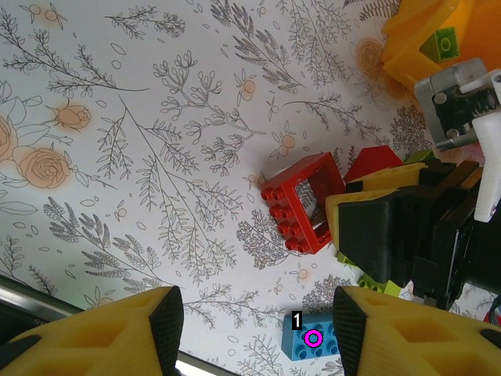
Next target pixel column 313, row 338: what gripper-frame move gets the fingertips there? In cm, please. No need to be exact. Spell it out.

Five centimetres right, sixteen centimetres down and eleven centimetres forward

